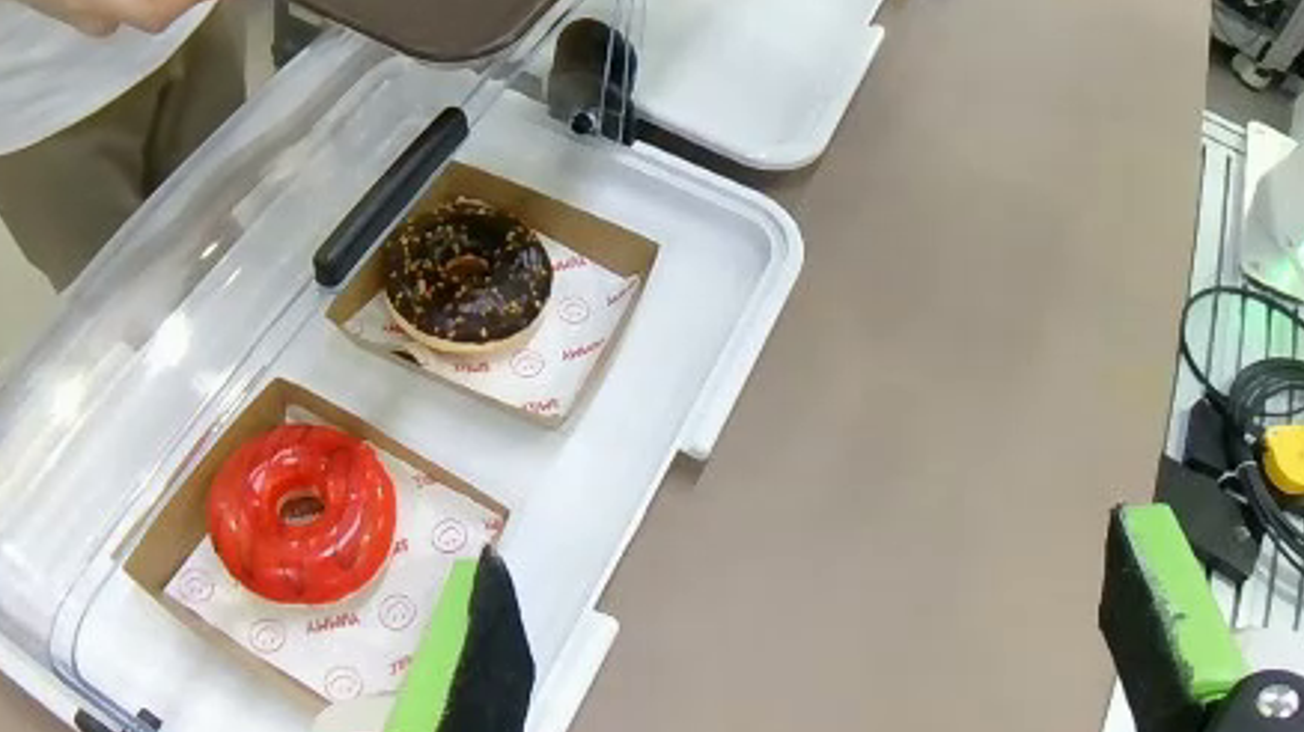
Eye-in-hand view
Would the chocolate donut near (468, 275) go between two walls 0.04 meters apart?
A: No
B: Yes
A
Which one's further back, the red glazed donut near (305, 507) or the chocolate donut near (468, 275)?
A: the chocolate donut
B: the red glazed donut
A
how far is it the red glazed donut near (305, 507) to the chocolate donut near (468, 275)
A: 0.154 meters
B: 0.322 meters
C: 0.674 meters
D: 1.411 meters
A
